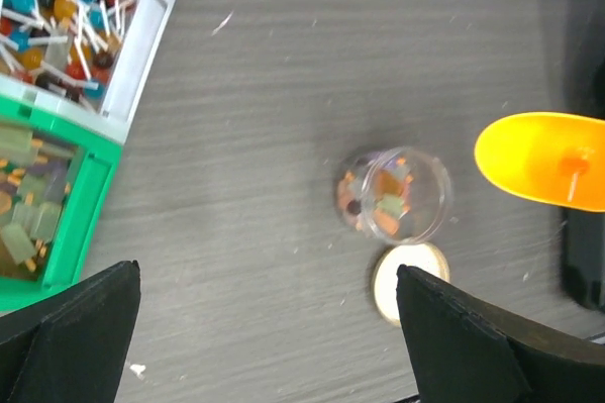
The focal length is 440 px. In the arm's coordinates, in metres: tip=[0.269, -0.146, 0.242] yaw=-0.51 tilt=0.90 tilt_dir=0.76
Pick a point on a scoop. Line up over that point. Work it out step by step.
Scoop: at (570, 161)
Where the gripper would land: (176, 231)
Offset right in the picture ≈ 0.243 m
Offset up in the picture ≈ 0.052 m
Picture right, in the arm's axes = (cos(yaw), sin(yaw)) = (cos(-0.51), sin(-0.51)) = (0.873, -0.488)
Picture up, in the arm's axes = (-sin(yaw), cos(yaw)) = (0.488, 0.873)
Move = offset right * picture right + offset up * picture up = 0.243 * (0.873, -0.488) + 0.052 * (0.488, 0.873) = (0.238, -0.073) m
Target = tip + move = (0.269, -0.146) + (0.238, -0.073) = (0.507, -0.219) m
Distance to move = sqrt(0.238^2 + (-0.073)^2) = 0.249 m
Lined up before the move (within 0.02 m)? 0.249 >= 0.02, so no
